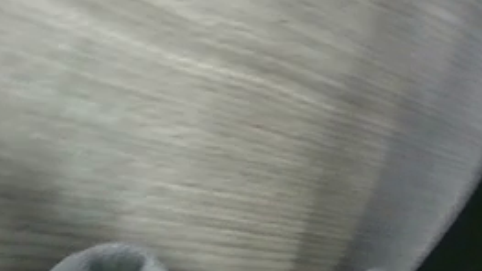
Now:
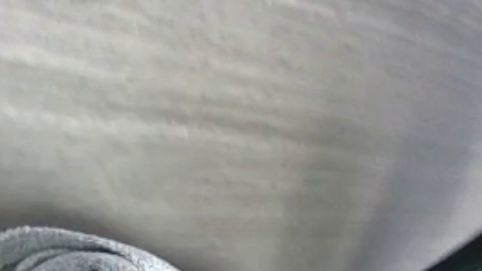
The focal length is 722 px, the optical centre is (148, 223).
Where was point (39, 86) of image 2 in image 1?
[146, 20]
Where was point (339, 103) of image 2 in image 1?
[399, 80]
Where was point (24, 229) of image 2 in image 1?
moved
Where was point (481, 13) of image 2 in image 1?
out of view
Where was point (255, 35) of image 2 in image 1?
[325, 5]
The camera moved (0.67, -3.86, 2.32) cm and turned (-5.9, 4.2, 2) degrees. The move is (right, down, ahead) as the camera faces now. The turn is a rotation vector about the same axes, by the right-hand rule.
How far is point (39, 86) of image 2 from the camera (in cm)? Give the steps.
Match in image 1: (146, 20)
Lens distortion: small
Corrected for the turn = (146, 20) rotated by (5.9, -4.2, -2) degrees = (83, -63)
Shift in y = -63 - 86 = -149 px
Pixels from centre = -63 - 223 = -286 px
Depth = (focal length * move down - pixels from centre * move ahead) / shift = (722 * (-3.86) - (-286) * 2.32) / (-149) = (-2786.92 - (-663.52)) / (-149) = -2123.4 / (-149) = 14.3 cm
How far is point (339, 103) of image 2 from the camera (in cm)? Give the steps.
Match in image 1: (399, 80)
Lens distortion: small
Corrected for the turn = (399, 80) rotated by (5.9, -4.2, -2) degrees = (340, -3)
Shift in y = -3 - 103 = -106 px
Pixels from centre = -3 - 223 = -226 px
Depth = (focal length * move down - pixels from centre * move ahead) / shift = (722 * (-3.86) - (-226) * 2.32) / (-106) = (-2786.92 - (-524.32)) / (-106) = -2262.6 / (-106) = 21.3 cm
